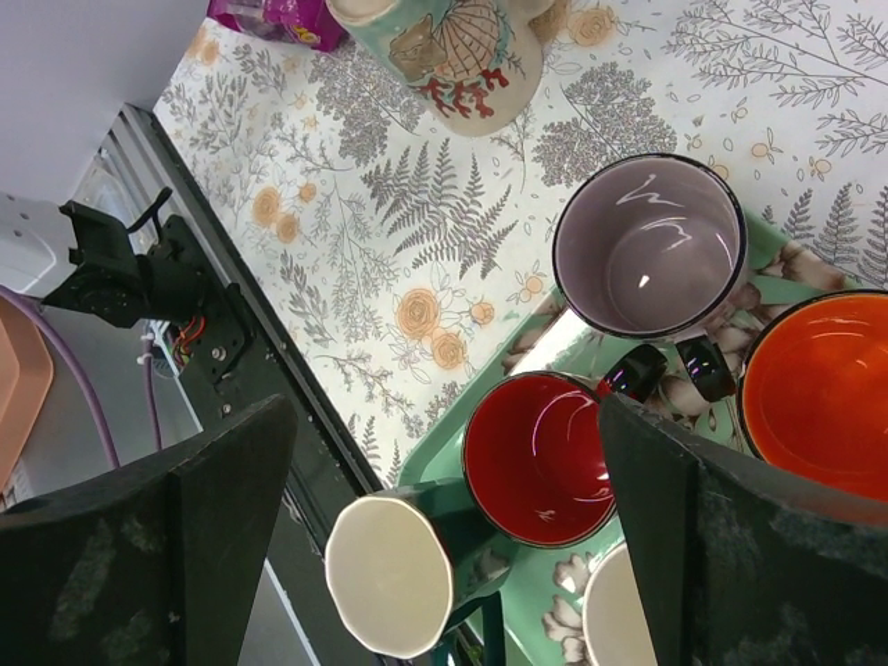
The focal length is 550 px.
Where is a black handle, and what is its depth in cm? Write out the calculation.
Position in the image: (704, 361)
Opposite edges: (694, 338), (721, 399)
Size in pixels = sqrt((721 - 694)^2 + (399 - 338)^2) = 67 px
True size: about 3.0 cm
Distance from the camera = focal length * true size / size in pixels = 550 * 3.0 / 67 = 24.6 cm
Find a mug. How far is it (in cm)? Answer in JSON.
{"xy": [648, 246], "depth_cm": 33.1}
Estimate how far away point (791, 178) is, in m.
0.305
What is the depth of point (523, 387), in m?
0.295
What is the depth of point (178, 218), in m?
0.592
